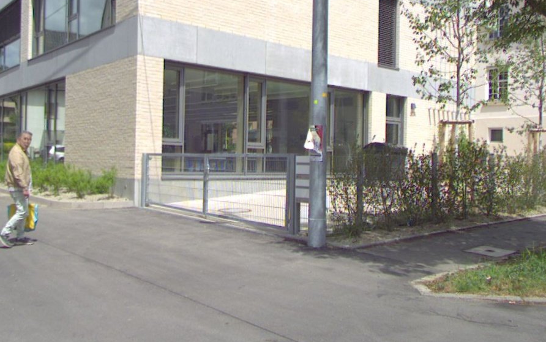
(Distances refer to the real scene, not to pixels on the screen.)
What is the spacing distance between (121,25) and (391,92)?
1151cm

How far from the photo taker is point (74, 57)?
17702 millimetres

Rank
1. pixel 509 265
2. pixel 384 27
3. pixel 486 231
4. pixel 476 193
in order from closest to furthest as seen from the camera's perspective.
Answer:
1. pixel 509 265
2. pixel 486 231
3. pixel 476 193
4. pixel 384 27

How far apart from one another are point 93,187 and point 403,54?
13.2m

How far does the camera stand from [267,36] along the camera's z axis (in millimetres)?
17896

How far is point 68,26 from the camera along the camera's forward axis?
18889 millimetres

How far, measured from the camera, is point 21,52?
21.8 metres

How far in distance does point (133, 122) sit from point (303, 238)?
21.5 ft

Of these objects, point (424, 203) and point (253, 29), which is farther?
point (253, 29)

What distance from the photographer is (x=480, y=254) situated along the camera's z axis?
9.24 metres

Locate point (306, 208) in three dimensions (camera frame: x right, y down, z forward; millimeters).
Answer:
(529, 595, 10271)

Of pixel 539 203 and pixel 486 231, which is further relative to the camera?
pixel 539 203

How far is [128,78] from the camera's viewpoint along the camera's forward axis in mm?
14889

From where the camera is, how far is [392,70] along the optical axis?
2275 cm

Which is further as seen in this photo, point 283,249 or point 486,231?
point 486,231

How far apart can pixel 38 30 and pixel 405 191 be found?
51.9 ft

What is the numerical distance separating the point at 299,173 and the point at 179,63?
22.1 feet

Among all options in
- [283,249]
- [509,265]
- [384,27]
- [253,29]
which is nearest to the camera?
[509,265]

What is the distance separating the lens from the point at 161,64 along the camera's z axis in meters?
15.0

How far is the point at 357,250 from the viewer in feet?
29.4

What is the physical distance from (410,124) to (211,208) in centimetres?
1222

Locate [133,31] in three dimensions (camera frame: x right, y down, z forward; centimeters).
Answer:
(-344, -332, 1462)

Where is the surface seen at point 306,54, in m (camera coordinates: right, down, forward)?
(0.99, -3.50, 19.14)
